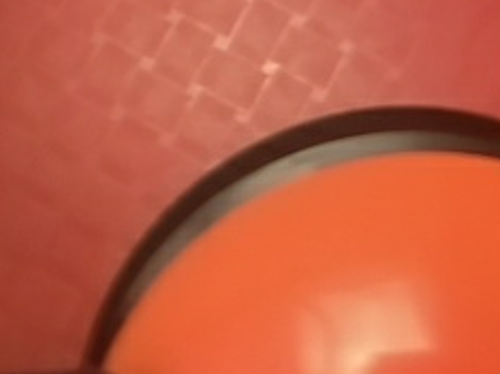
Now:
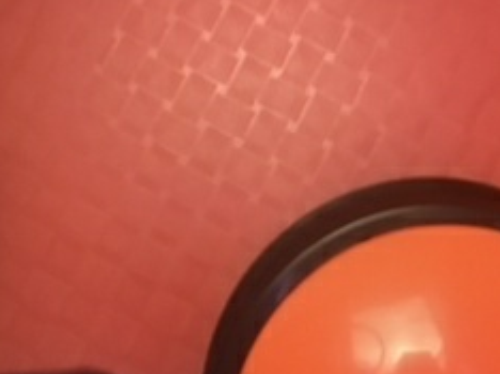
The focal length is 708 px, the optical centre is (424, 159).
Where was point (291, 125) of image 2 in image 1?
[223, 42]
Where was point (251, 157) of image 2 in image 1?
[165, 84]
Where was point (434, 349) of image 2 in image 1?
[412, 348]
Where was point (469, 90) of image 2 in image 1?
[469, 1]
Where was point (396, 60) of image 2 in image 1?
out of view
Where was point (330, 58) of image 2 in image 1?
out of view
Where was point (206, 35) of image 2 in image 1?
out of view
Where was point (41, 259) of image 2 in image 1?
out of view
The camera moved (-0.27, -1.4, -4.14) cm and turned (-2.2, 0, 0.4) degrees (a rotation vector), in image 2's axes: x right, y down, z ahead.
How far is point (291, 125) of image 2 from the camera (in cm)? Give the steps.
Match in image 1: (223, 42)
Lens distortion: small
With the camera's turn undone = (223, 42) rotated by (2.2, 0, -0.4) degrees = (221, 15)
Disparity in y = 15 - 125 = -110 px
Pixels from centre = 15 - 159 = -144 px
Depth = (focal length * move down - pixels from centre * move ahead) / disparity = (708 * (-1.4) - (-144) * (-4.14)) / (-110) = (-991.2 - 596.16) / (-110) = -1587.36 / (-110) = 14.4 cm
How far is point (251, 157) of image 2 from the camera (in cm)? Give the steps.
Match in image 1: (165, 84)
Lens distortion: small
With the camera's turn undone = (165, 84) rotated by (2.2, 0, -0.4) degrees = (163, 58)
Disparity in y = 58 - 157 = -99 px
Pixels from centre = 58 - 159 = -101 px
Depth = (focal length * move down - pixels from centre * move ahead) / disparity = (708 * (-1.4) - (-101) * (-4.14)) / (-99) = (-991.2 - 418.14) / (-99) = -1409.34 / (-99) = 14.2 cm
